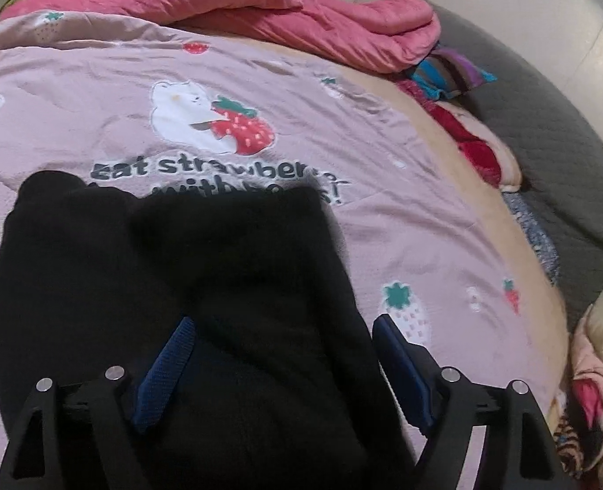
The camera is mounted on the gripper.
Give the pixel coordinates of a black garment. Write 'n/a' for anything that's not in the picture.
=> (x=176, y=304)
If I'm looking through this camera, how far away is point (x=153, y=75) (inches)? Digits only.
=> 10.5
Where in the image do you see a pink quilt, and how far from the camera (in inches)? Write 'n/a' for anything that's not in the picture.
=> (x=304, y=18), 24.0 inches
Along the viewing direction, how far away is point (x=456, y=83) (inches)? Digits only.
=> 34.5
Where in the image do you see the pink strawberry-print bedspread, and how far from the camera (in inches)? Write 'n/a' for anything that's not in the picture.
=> (x=392, y=234), 11.0 inches
